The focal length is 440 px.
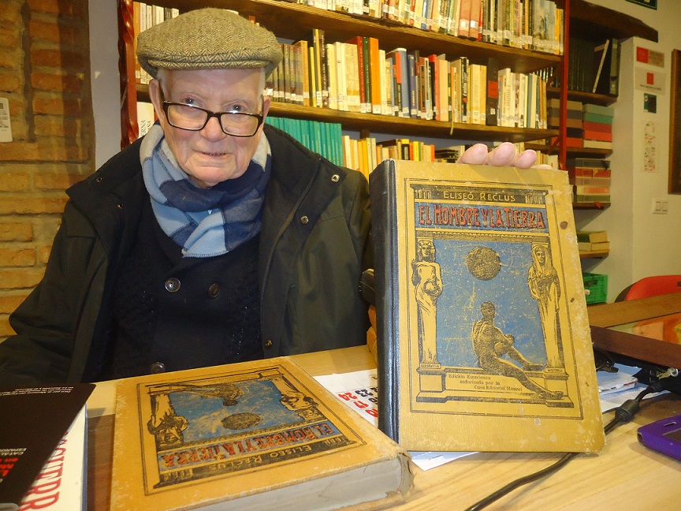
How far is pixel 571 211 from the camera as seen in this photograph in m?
0.55

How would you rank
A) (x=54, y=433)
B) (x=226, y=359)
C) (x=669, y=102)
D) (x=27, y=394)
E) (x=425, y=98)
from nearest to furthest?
1. (x=54, y=433)
2. (x=27, y=394)
3. (x=226, y=359)
4. (x=425, y=98)
5. (x=669, y=102)

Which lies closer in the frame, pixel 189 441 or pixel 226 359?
pixel 189 441

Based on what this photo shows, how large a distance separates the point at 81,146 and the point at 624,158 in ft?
11.6

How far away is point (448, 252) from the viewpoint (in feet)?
1.68

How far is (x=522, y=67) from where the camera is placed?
2.65 m

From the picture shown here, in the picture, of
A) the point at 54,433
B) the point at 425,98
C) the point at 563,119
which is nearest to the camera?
the point at 54,433

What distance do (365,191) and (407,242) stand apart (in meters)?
0.80

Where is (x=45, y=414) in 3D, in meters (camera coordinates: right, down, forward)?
(-0.28, 0.15, 0.42)

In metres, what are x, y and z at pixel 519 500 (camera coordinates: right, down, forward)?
(0.16, 0.21, 0.39)

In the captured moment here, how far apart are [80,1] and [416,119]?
5.03ft

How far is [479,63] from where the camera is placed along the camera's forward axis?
248 centimetres

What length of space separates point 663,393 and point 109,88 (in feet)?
6.91

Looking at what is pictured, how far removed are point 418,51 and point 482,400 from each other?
84.4 inches

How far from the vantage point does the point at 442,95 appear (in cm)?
225

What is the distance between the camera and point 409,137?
2604 millimetres

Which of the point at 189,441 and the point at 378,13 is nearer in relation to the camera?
the point at 189,441

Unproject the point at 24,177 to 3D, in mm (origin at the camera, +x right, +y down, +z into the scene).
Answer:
(-1271, -316, 1785)

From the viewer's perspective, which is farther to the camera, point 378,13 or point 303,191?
point 378,13

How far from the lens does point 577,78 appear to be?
3.11 m

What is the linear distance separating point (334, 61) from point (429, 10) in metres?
0.60

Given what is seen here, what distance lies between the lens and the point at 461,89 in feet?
7.57

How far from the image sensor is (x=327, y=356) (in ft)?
2.60
